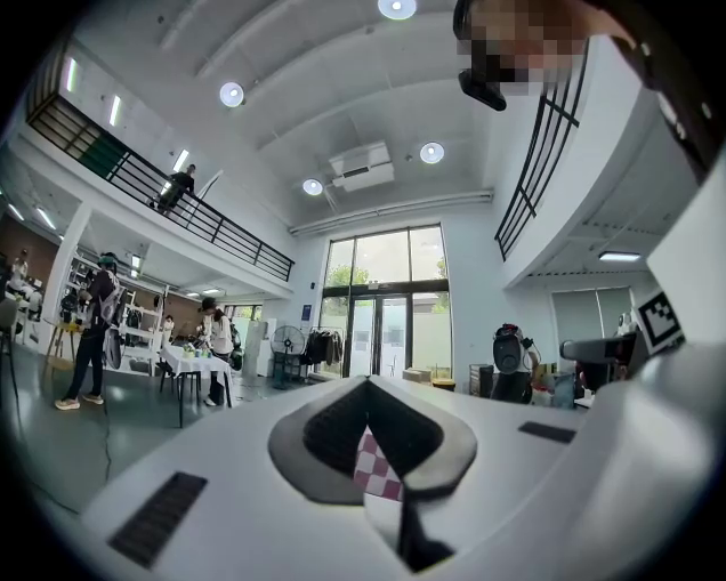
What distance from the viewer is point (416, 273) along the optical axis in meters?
4.392

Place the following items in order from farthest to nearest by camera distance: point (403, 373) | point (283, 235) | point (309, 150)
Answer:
point (283, 235)
point (309, 150)
point (403, 373)

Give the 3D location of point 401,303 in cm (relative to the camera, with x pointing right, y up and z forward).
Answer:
(98.0, -32.3, 432.5)

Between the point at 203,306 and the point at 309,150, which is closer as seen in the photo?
the point at 203,306

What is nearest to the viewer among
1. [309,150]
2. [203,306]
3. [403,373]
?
[203,306]

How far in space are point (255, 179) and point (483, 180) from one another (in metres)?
6.422

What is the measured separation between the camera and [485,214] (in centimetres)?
386.1

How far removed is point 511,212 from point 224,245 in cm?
681.6

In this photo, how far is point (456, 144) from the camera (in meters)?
3.369

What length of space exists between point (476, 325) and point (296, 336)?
4373mm

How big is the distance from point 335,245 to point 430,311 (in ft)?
12.347

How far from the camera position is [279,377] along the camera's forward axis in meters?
4.020

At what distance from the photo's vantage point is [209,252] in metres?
2.944

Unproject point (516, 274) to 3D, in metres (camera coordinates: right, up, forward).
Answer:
(2.967, 0.310, 2.664)

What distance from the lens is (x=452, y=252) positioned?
3957mm

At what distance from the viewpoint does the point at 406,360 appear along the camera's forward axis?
381.2cm

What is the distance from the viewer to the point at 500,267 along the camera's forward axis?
3356 millimetres

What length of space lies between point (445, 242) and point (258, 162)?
19.705 feet

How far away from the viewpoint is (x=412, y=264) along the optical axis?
4.510 m

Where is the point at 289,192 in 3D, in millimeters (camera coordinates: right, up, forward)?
(-2649, 3545, 5416)

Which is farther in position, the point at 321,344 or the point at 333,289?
the point at 333,289

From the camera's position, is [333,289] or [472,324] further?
[333,289]

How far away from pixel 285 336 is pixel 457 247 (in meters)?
5.070
